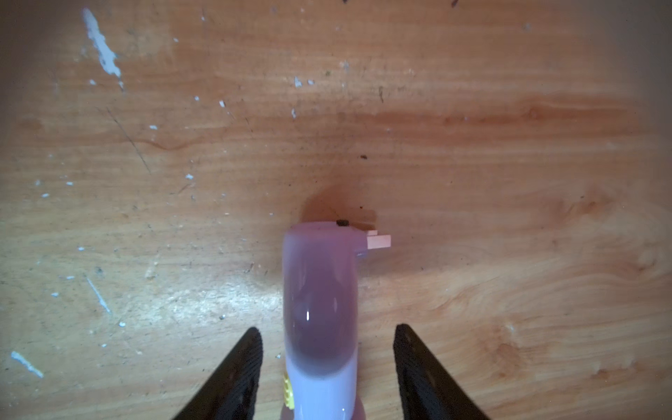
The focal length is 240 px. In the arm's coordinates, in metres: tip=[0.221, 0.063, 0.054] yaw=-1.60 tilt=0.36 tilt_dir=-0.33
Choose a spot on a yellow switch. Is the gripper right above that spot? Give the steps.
Yellow switch: pixel (287, 389)
Going straight down, the gripper lands at: (328, 328)
Error right in the image ≈ -0.018 m
Error up in the image ≈ -0.033 m
Image right, in the arm's axes = (cos(yaw), sin(yaw)) = (cos(-1.60), sin(-1.60)) = (-0.029, -1.000)
Image up, in the arm's axes = (-sin(yaw), cos(yaw)) = (1.000, -0.029)
Move = error right · image right + error up · image up = -0.018 · (-0.029, -1.000) + (-0.033) · (1.000, -0.029) = (-0.032, 0.019) m
Goal = tip + move = (0.221, 0.063) + (-0.032, 0.019) = (0.189, 0.082) m
Length of the move = √((-0.032)² + 0.019²) = 0.037 m
Lined up (within 0.02 m)? 0.037 ≥ 0.02, so no
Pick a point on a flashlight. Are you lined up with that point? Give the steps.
Flashlight: pixel (319, 291)
Going straight down, the gripper lands at: (328, 328)
Error right in the image ≈ -0.004 m
Error up in the image ≈ 0.015 m
Image right, in the arm's axes = (cos(yaw), sin(yaw)) = (cos(-1.60), sin(-1.60)) = (-0.029, -1.000)
Image up, in the arm's axes = (-sin(yaw), cos(yaw)) = (1.000, -0.029)
Move = error right · image right + error up · image up = -0.004 · (-0.029, -1.000) + 0.015 · (1.000, -0.029) = (0.015, 0.004) m
Goal = tip + move = (0.221, 0.063) + (0.015, 0.004) = (0.236, 0.067) m
Length of the move = √(0.015² + 0.004²) = 0.016 m
Lined up (within 0.02 m)? 0.016 < 0.02, so yes
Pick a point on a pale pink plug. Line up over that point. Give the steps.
Pale pink plug: pixel (378, 240)
Going straight down, the gripper lands at: (328, 328)
Error right in the image ≈ 0.031 m
Error up in the image ≈ 0.028 m
Image right, in the arm's axes = (cos(yaw), sin(yaw)) = (cos(-1.60), sin(-1.60)) = (-0.029, -1.000)
Image up, in the arm's axes = (-sin(yaw), cos(yaw)) = (1.000, -0.029)
Move = error right · image right + error up · image up = 0.031 · (-0.029, -1.000) + 0.028 · (1.000, -0.029) = (0.027, -0.032) m
Goal = tip + move = (0.221, 0.063) + (0.027, -0.032) = (0.248, 0.031) m
Length of the move = √(0.027² + (-0.032)²) = 0.042 m
Lined up already (within 0.02 m)? 0.042 ≥ 0.02, so no
